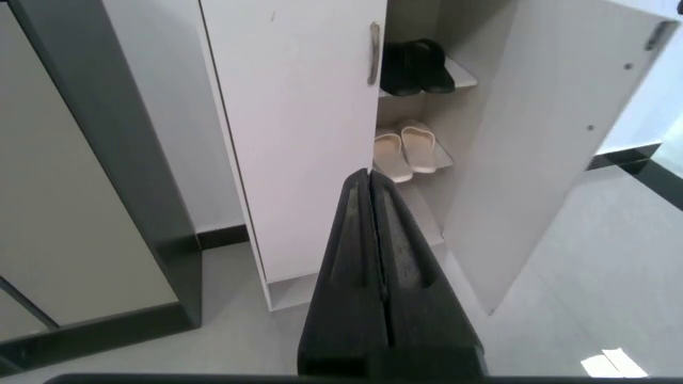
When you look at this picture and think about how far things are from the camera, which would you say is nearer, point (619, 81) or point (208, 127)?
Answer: point (619, 81)
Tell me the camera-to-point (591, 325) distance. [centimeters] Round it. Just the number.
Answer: 96
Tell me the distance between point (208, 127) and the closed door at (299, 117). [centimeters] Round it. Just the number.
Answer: 38
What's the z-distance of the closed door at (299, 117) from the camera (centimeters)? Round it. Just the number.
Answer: 58
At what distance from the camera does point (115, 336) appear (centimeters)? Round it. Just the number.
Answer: 88
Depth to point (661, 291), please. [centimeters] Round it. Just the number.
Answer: 103
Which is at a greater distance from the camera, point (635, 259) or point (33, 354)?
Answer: point (635, 259)
